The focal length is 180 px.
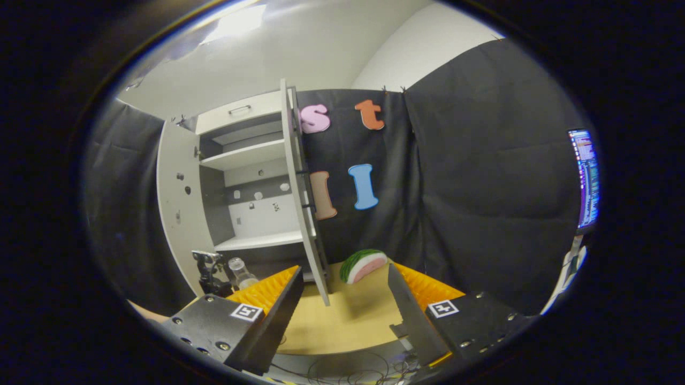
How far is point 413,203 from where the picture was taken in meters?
1.10

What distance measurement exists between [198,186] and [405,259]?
135.4cm

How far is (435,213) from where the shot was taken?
39.21 inches

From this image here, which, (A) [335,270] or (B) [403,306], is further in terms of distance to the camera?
(A) [335,270]

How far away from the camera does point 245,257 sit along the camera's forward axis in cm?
81.4

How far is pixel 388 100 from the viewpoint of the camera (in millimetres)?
1021

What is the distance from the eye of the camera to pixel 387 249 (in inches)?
43.04

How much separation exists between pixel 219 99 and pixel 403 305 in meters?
3.01

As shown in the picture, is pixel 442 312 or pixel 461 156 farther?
pixel 461 156

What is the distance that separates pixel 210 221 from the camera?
61.0cm

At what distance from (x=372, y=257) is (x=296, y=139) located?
0.73 m

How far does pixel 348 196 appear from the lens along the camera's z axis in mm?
1024

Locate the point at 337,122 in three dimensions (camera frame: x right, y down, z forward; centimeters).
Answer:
(-3.5, -52.7, 97.7)

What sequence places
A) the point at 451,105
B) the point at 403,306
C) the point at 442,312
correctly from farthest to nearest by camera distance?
the point at 451,105
the point at 403,306
the point at 442,312

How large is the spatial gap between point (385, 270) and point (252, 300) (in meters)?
0.96

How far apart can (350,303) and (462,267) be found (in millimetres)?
691

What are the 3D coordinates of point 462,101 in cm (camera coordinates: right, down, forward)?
(62.5, -56.8, 60.2)

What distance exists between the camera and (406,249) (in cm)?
112.7

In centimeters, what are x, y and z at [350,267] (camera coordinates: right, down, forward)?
(3.5, 41.3, 81.8)

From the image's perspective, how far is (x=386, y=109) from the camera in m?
1.03

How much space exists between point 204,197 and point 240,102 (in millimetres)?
516

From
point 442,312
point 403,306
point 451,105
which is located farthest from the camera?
point 451,105

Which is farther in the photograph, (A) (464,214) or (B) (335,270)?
(B) (335,270)
